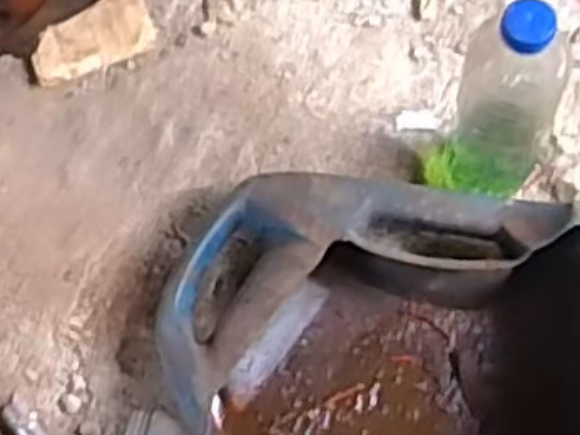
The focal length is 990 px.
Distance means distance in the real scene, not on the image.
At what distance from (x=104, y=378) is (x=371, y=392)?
0.656 feet

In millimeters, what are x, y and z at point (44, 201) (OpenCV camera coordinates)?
(-195, -13, 791)

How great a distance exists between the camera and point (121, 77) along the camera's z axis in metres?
0.816

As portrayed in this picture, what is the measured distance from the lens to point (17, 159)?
31.60 inches

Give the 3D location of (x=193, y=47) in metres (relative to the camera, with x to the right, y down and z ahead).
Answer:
(-0.081, -0.142, 0.829)

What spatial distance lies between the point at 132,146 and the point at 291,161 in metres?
0.128

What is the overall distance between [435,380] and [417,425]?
0.036 m

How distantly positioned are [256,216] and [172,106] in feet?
0.473

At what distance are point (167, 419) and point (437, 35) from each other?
382 millimetres

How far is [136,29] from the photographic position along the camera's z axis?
818mm

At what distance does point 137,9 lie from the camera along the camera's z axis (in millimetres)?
823

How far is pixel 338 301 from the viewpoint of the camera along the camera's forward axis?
2.483 ft

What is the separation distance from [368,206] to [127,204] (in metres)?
0.200

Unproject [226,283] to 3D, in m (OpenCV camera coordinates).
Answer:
(-0.049, 0.051, 0.769)

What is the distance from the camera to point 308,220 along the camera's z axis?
69.3cm

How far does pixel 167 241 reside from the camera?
2.552ft

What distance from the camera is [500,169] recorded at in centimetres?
72.6

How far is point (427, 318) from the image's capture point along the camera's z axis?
740mm
